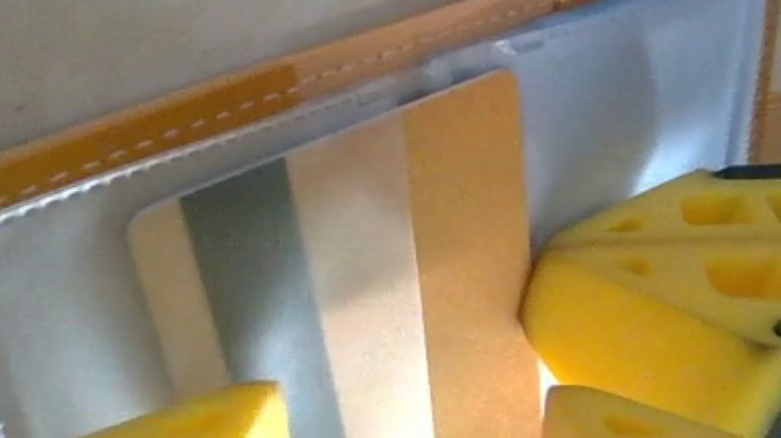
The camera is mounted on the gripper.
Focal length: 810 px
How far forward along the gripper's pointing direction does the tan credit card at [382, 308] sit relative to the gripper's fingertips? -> About 1.5 centimeters
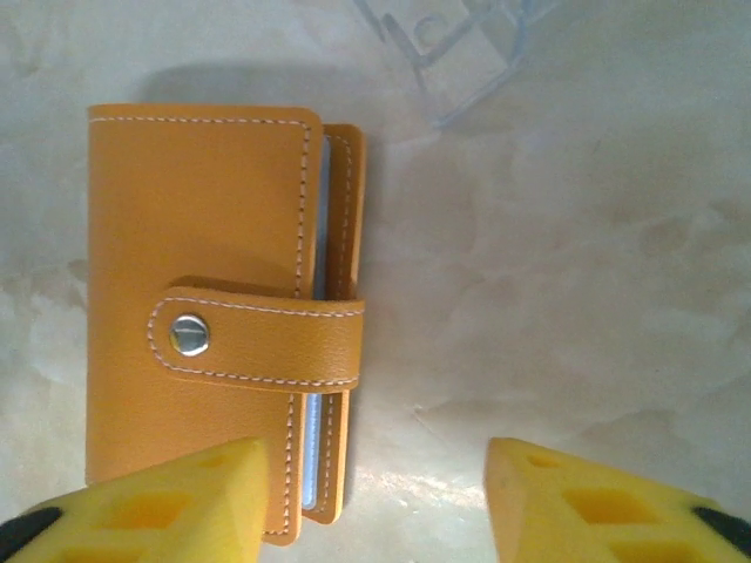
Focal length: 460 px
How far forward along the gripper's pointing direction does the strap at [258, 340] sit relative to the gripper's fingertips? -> About 1.8 centimeters
